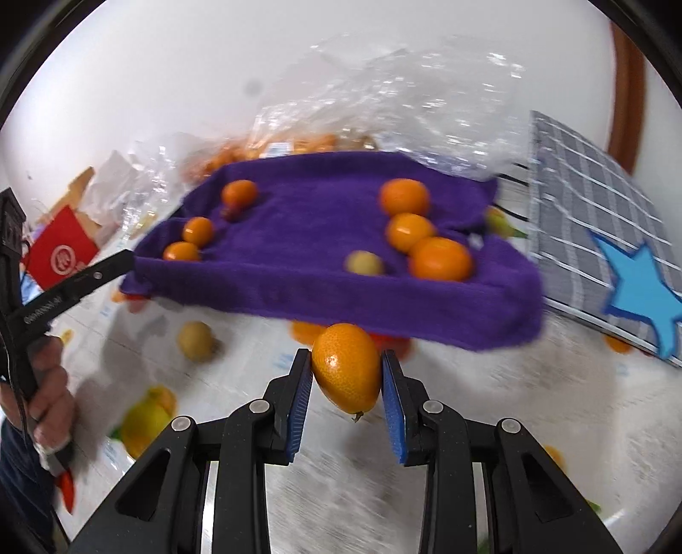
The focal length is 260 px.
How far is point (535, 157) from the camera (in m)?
0.233
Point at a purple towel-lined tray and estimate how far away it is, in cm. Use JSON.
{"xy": [306, 287], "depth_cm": 16.0}
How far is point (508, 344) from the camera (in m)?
0.143
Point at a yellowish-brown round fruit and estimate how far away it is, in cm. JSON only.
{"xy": [195, 337], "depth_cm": 15.4}
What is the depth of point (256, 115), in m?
0.375
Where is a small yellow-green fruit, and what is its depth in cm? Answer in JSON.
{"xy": [361, 262], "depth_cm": 17.7}
